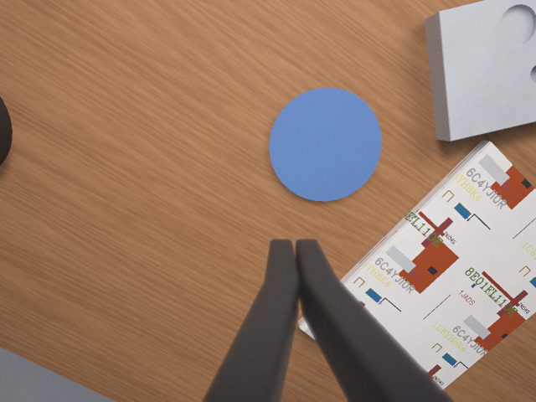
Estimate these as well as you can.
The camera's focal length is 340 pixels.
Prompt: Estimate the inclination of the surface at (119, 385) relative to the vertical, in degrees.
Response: 90 degrees

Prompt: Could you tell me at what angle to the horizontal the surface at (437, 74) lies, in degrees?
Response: 90 degrees

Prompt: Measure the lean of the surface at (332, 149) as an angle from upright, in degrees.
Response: 90 degrees

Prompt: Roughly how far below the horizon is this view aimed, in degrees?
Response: 75 degrees

